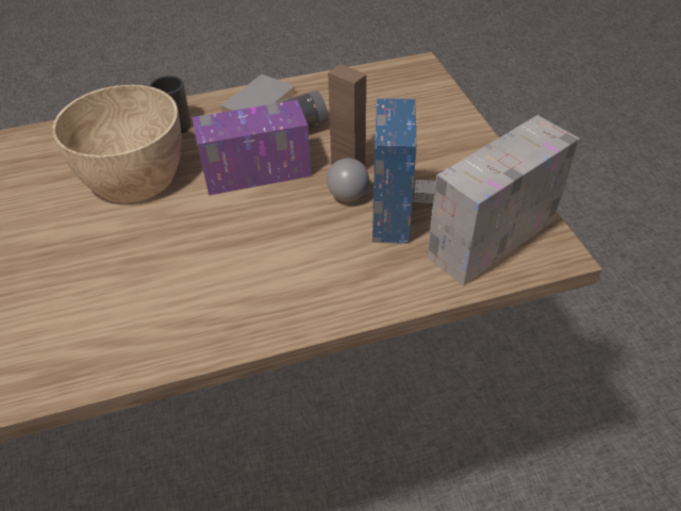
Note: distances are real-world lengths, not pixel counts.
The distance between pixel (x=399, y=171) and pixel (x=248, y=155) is 22.6 cm.
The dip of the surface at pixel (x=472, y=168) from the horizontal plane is 0 degrees.
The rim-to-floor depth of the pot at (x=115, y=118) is 9.2 cm.
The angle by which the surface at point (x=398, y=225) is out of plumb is 0 degrees.
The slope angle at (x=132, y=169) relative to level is 85 degrees.
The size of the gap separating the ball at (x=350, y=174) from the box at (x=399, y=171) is 0.7 cm.
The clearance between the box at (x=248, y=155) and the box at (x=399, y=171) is 9.5 cm.
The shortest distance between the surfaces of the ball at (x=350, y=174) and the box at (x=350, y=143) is 0.9 cm.
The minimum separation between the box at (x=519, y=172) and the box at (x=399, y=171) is 3.1 cm.
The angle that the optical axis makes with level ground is 47 degrees.
